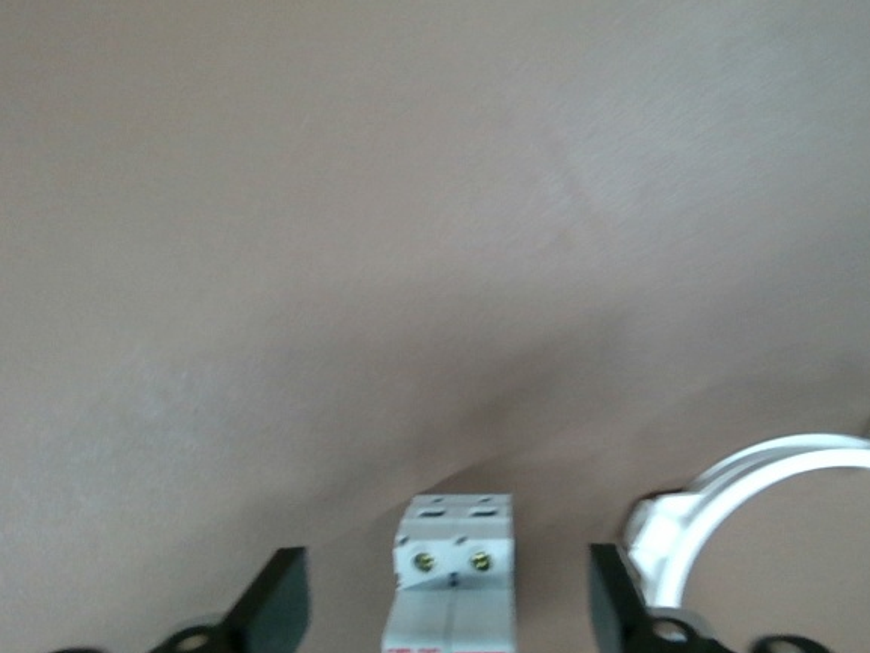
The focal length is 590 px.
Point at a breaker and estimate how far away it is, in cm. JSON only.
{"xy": [450, 629], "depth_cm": 15.4}
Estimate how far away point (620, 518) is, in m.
0.217
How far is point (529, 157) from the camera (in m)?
0.199
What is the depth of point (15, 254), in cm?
20.8
